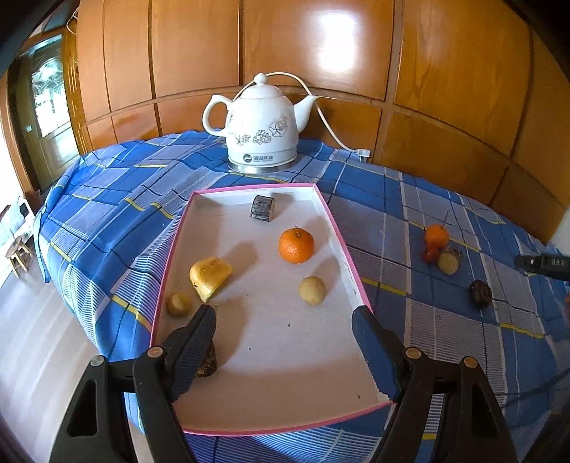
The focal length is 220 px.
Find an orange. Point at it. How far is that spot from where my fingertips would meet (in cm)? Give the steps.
Where the fingertips would meet: pixel (282, 305), depth ≈ 13.1 cm
Orange: pixel (295, 248), depth ≈ 22.7 cm
Forward = object depth - fingertip depth = 22.7 - 13.1 = 9.6 cm
Right of the fingertips ≈ 1.3 cm
Down from the fingertips ≈ -3.5 cm
Distance = √(forward² + right² + down²) = √(9.6² + 1.3² + (-3.5)²) = 10.3 cm
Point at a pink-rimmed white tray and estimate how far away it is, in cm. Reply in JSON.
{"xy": [294, 370], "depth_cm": 16.5}
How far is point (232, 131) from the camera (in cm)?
36.9
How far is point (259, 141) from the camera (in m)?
0.36
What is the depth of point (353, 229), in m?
0.30
